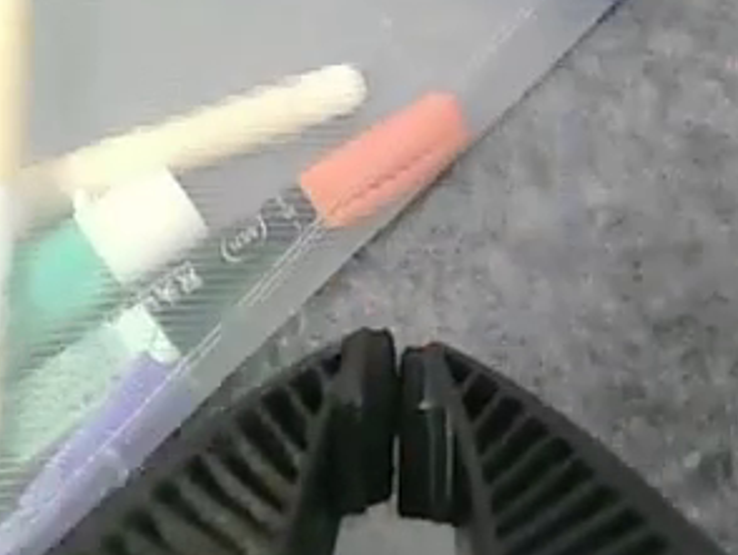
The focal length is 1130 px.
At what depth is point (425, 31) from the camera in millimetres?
272

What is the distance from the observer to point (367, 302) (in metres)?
0.250

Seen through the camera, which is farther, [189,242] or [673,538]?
[189,242]

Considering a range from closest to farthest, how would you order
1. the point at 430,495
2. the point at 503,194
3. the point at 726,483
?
the point at 430,495, the point at 726,483, the point at 503,194

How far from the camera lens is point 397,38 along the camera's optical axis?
0.272m

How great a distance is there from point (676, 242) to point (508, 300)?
4.0 cm

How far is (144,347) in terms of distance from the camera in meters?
0.235

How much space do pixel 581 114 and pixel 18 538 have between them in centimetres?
15.0

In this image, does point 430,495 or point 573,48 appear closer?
point 430,495

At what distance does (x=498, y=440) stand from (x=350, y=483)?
1.6cm

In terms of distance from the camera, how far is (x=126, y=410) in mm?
230

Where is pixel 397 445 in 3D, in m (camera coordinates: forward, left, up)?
(0.126, -0.003, -0.018)

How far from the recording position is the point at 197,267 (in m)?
0.243

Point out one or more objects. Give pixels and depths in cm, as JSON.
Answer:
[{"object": "orange-capped pen", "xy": [382, 156], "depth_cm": 24.8}]

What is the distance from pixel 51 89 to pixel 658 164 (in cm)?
14.3

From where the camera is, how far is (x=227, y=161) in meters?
0.254

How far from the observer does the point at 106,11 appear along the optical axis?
0.928ft

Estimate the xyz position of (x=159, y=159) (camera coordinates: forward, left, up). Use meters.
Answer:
(0.254, 0.046, 0.026)
